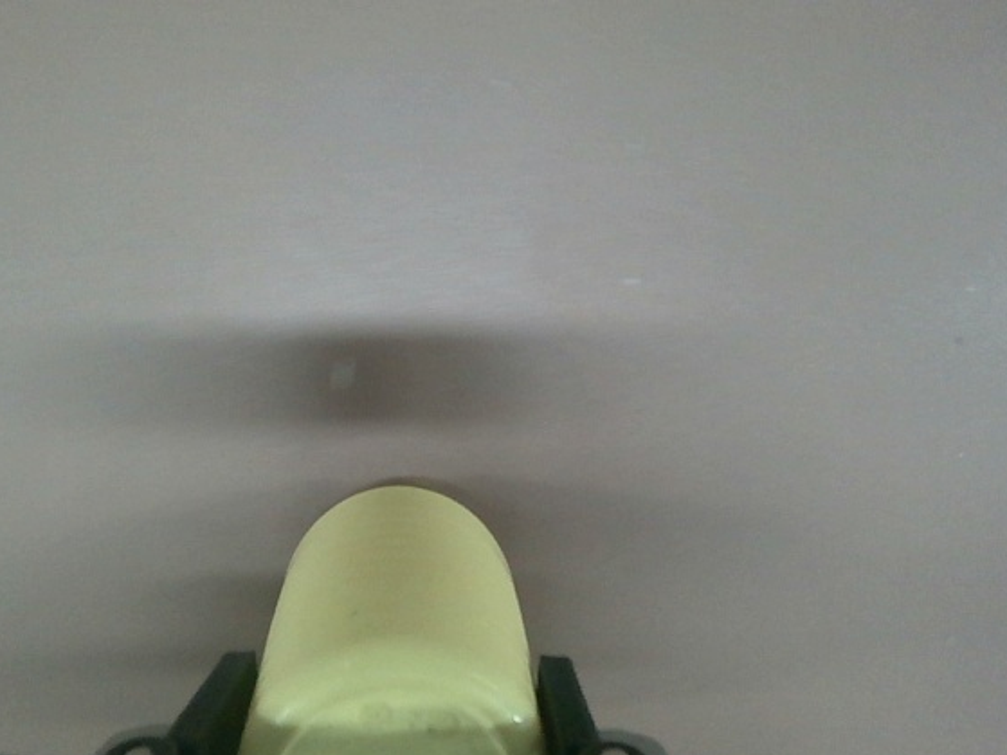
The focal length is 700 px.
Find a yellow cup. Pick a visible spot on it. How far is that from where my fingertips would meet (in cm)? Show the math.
Where the fingertips would meet: at (401, 689), depth: about 16.4 cm
Yellow cup: at (393, 748), depth: about 11.9 cm
Ahead = object depth - fingertip depth = 11.9 - 16.4 = -4.5 cm
Right of the fingertips: about 0.2 cm
Down from the fingertips: about -0.6 cm
Straight-line distance = sqrt(ahead^2 + right^2 + down^2) = sqrt((-4.5)^2 + 0.2^2 + (-0.6)^2) = 4.5 cm
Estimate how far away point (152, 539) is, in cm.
21.4
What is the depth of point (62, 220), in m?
0.199
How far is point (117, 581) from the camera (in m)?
0.215
